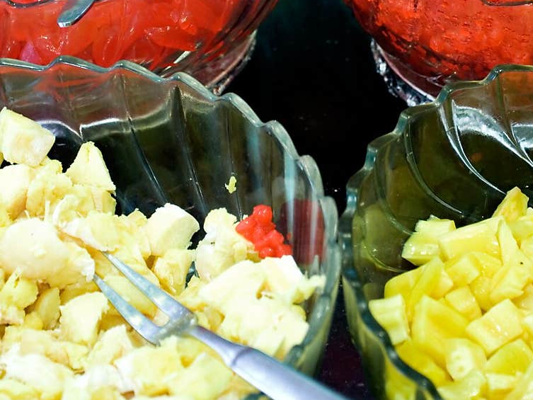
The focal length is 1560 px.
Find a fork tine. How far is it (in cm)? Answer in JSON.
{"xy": [151, 291], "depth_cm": 67.9}
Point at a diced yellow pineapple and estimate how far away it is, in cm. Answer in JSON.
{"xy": [436, 326], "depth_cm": 66.6}
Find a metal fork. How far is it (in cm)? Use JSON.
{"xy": [256, 368], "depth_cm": 61.9}
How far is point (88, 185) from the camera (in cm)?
73.4
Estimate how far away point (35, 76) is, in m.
0.754
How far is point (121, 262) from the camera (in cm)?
69.8
